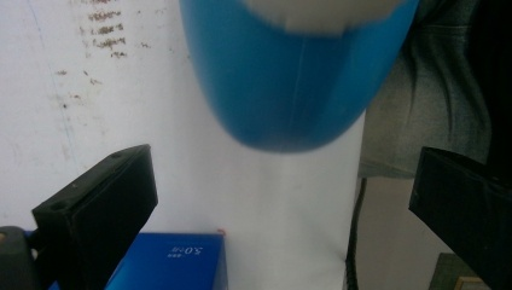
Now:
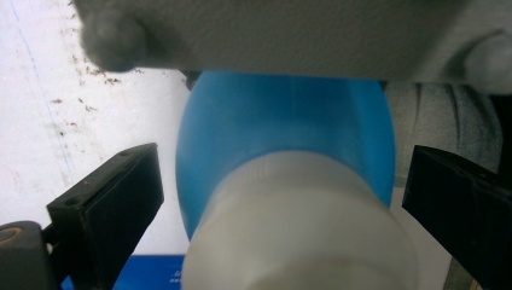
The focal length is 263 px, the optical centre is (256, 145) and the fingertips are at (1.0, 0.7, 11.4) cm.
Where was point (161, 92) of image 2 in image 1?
[166, 67]
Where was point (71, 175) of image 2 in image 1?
[72, 149]
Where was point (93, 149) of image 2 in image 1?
[96, 123]
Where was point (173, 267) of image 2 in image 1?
[171, 244]
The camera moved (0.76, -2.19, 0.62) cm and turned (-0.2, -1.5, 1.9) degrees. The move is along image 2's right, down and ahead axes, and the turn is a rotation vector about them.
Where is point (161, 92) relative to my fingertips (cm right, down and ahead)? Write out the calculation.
In image 1: (166, 67)
Lens distortion: small
Without the rotation = (166, 67) rotated by (0.2, 1.5, -1.9) degrees = (171, 70)
Shift in y = 70 - 92 = -22 px
Pixels from centre = 70 - 145 = -75 px
Depth = (focal length × move down - pixels from centre × move ahead) / shift = (263 × (-2.19) - (-75) × 0.62) / (-22) = (-575.97 - (-46.5)) / (-22) = -529.47 / (-22) = 24.1 cm
Right of the camera = (x - centre x) × depth / focal length = (161 - 256) × 24.1 / 263 = -8.7 cm
Down from the camera = (y - centre y) × depth / focal length = (92 - 145) × 24.1 / 263 = -4.9 cm
Offset = (right, down, depth) - fingertips = (-8.7, -4.9, 24.1) - (1.0, 0.7, 11.4) = (-9.7, -5.6, 12.7) cm
Between the fingers? no
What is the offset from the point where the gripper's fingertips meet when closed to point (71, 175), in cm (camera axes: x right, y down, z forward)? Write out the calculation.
In image 1: (72, 149)
Lens distortion: small
Without the rotation = (72, 149) rotated by (0.2, 1.5, -1.9) degrees = (82, 154)
Shift in y = 154 - 175 = -21 px
Pixels from centre = 154 - 145 = 9 px
Depth = (focal length × move down - pixels from centre × move ahead) / shift = (263 × (-2.19) - 9 × 0.62) / (-21) = (-575.97 - 5.58) / (-21) = -581.55 / (-21) = 27.7 cm
Right of the camera = (x - centre x) × depth / focal length = (71 - 256) × 27.7 / 263 = -19.5 cm
Down from the camera = (y - centre y) × depth / focal length = (175 - 145) × 27.7 / 263 = 3.2 cm
Offset = (right, down, depth) - fingertips = (-19.5, 3.2, 27.7) - (1.0, 0.7, 11.4) = (-20.5, 2.5, 16.3) cm
Between the fingers? no
